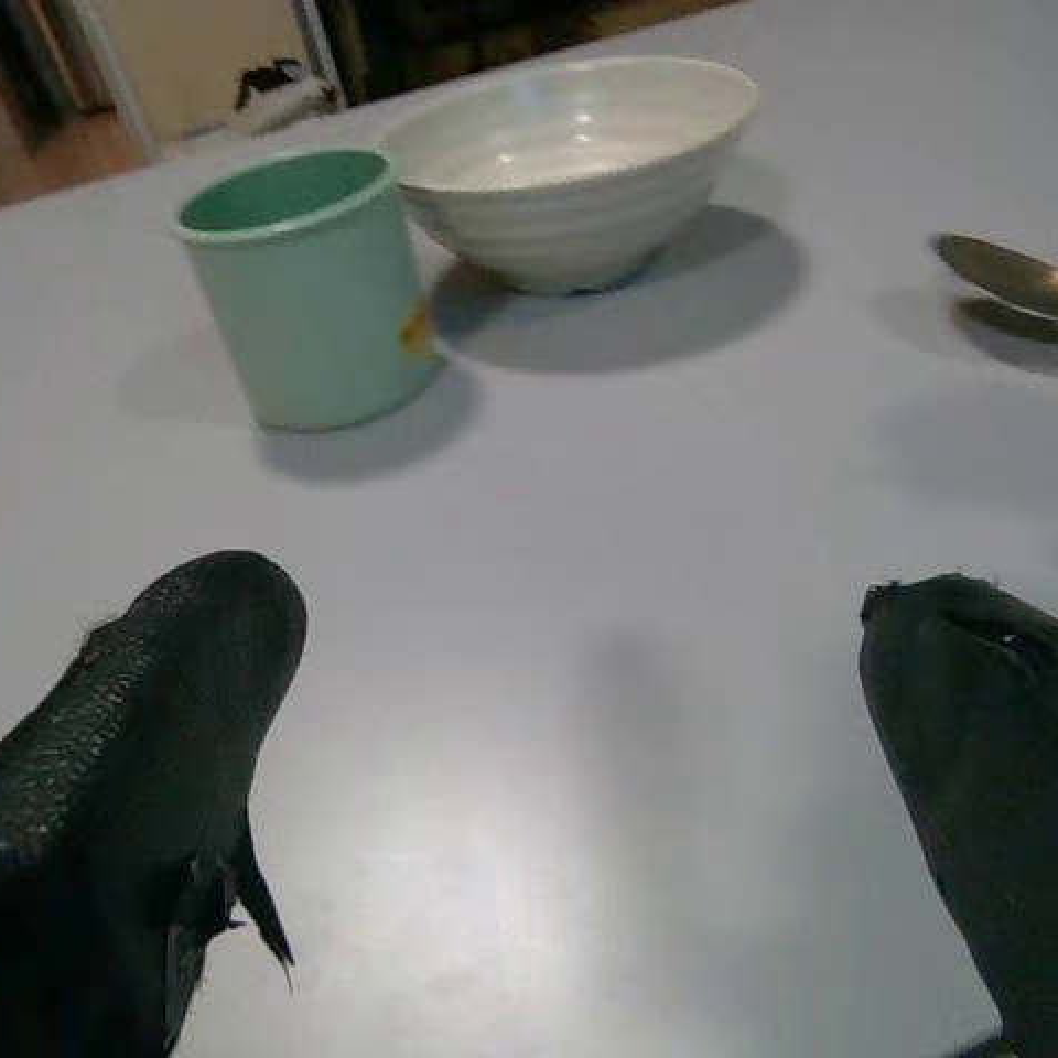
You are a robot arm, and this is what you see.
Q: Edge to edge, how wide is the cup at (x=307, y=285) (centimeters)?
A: The cup at (x=307, y=285): about 7.0 cm.
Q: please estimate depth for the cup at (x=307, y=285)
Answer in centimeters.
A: The depth is 28.4 cm.
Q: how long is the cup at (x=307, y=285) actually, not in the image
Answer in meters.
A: It measures roughly 0.103 m.
